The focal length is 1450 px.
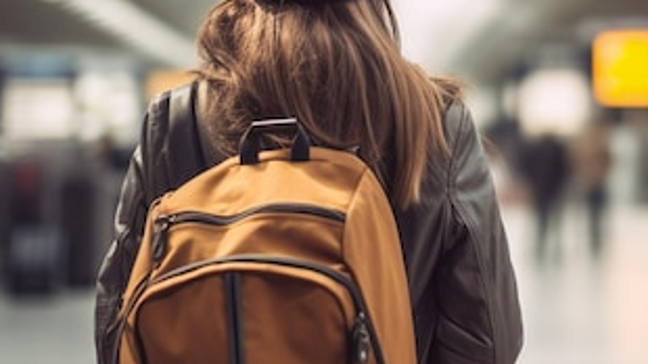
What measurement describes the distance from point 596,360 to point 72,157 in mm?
8942

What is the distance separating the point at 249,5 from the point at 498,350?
61 centimetres

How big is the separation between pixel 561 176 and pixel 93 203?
6513 mm

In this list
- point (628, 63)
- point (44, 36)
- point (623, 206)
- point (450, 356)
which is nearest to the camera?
point (450, 356)

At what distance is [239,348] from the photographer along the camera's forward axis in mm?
1729

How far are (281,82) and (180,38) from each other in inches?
2722

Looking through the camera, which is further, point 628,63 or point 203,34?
point 628,63

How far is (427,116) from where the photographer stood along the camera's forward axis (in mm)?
1988

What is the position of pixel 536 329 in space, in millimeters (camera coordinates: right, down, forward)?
(1465, 1020, 10001)

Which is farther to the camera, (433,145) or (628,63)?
(628,63)

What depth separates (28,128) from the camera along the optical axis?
22.4m

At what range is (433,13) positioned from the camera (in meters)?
70.4

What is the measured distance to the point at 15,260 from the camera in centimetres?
1298

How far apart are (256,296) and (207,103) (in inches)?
16.4

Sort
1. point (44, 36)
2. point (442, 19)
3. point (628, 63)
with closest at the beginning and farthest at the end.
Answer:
point (628, 63)
point (44, 36)
point (442, 19)

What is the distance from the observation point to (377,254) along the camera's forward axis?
182 cm

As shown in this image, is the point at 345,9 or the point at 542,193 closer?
the point at 345,9

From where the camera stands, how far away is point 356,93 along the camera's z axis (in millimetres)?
1970

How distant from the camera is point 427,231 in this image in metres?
2.01

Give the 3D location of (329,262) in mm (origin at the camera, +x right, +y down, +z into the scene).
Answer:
(7, 98, 1777)

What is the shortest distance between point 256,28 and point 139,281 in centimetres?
40

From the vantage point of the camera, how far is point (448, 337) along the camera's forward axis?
80.0 inches

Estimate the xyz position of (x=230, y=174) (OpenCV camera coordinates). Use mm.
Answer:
(-118, -10, 1872)
